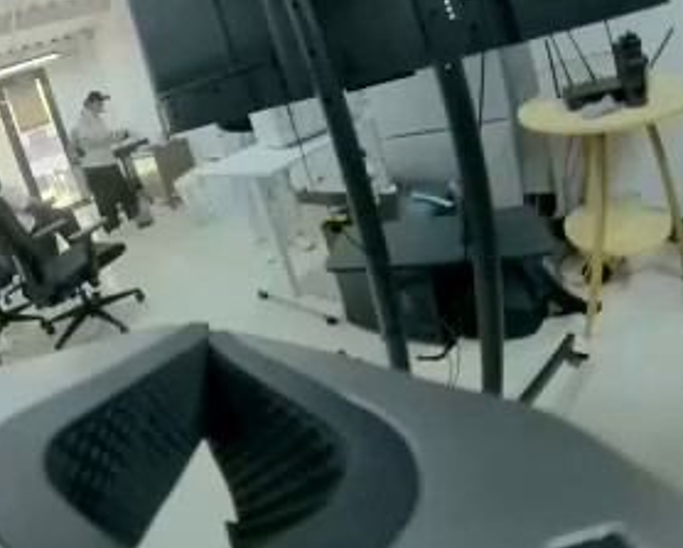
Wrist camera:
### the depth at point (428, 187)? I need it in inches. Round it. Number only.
62

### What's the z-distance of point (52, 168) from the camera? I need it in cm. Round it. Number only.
336

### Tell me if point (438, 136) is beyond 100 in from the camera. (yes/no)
No.

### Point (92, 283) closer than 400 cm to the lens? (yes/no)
Yes.

